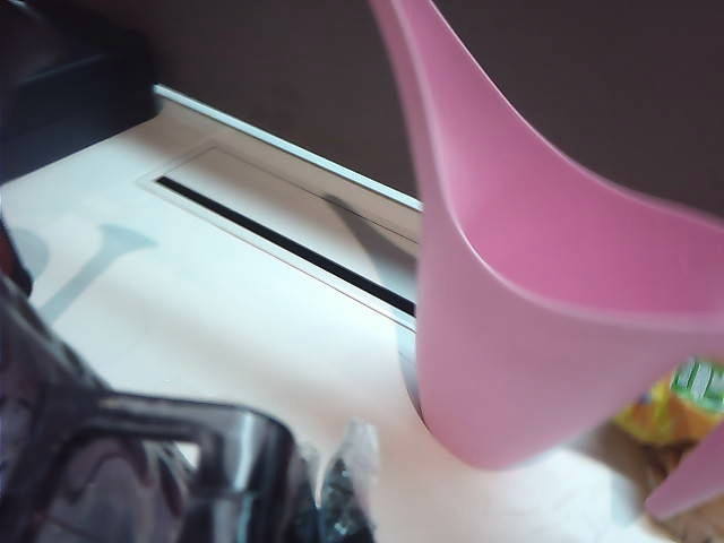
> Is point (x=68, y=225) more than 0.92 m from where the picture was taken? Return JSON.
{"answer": false}
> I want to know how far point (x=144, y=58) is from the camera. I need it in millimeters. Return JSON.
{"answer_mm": 581}
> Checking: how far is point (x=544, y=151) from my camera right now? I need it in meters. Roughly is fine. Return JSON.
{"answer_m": 0.29}
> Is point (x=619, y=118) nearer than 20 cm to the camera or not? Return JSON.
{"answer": false}
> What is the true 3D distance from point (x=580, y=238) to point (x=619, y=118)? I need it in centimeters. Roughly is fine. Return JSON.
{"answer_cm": 15}
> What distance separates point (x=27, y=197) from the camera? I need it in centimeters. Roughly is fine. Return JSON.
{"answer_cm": 50}
